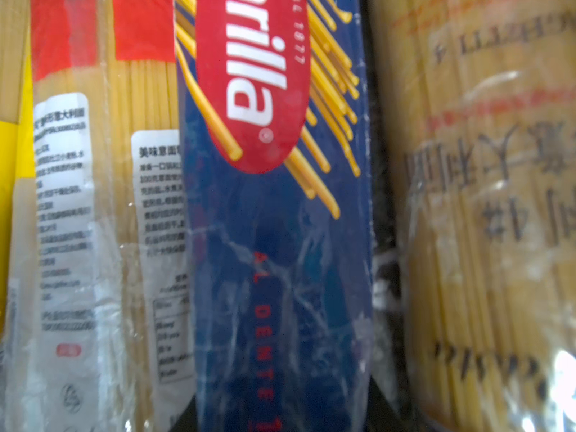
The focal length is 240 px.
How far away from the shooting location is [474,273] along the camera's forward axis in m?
0.071

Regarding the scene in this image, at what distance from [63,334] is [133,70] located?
10.3cm

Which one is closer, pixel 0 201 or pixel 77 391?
pixel 77 391

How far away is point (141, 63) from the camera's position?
9.9cm

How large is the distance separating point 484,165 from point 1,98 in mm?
252

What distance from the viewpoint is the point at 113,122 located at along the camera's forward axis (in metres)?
0.097

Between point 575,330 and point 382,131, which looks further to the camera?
point 382,131

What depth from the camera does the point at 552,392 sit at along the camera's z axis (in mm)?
62

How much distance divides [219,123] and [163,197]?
0.049 meters

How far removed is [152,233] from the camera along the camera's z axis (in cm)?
9.6

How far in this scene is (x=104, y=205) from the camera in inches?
3.75

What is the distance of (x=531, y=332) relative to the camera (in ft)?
0.212

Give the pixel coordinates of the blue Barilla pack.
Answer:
[276,262]

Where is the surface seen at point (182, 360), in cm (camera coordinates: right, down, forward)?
(-4.2, 5.4, 9.8)

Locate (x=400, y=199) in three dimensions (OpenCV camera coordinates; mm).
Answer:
(40, -6, 86)

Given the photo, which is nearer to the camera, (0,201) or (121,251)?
(121,251)

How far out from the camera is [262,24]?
6.8 cm

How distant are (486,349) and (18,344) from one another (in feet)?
0.592
